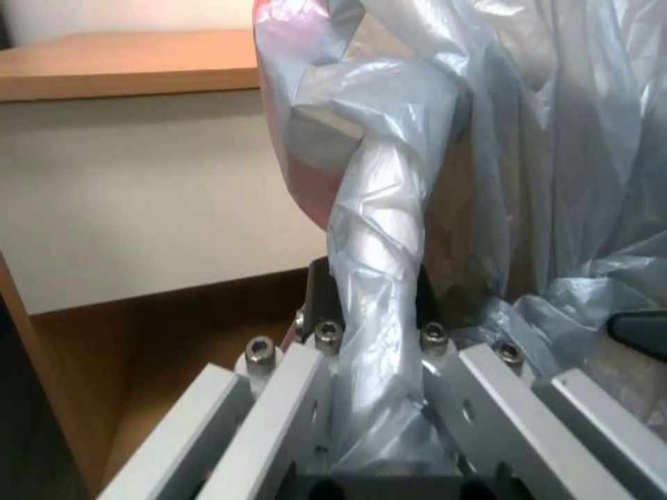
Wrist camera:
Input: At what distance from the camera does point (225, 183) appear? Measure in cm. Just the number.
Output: 30.7
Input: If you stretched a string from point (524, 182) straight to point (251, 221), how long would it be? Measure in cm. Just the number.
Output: 24.3
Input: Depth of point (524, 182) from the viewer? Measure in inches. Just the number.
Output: 5.8
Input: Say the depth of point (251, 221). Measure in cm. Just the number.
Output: 32.8
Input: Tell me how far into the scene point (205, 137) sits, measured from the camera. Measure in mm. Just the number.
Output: 287
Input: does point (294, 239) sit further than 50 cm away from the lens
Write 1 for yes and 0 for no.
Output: 0
